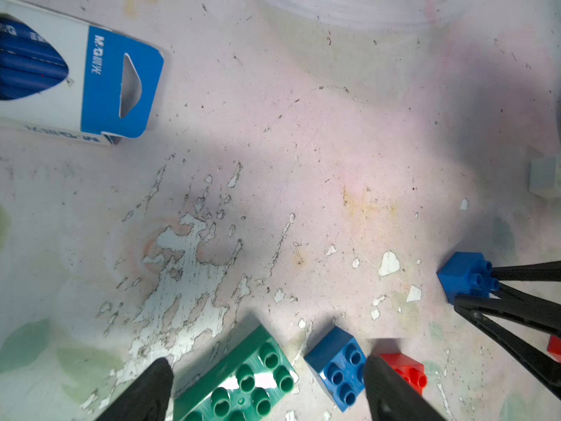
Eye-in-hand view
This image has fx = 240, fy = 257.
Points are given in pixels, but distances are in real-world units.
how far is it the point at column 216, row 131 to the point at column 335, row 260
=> It's about 4.4in.
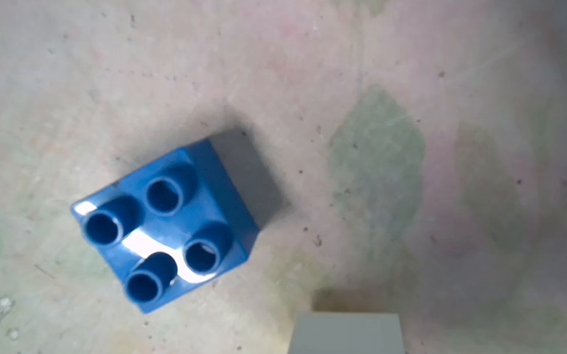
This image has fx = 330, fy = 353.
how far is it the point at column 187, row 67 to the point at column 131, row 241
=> It's about 1.8in.
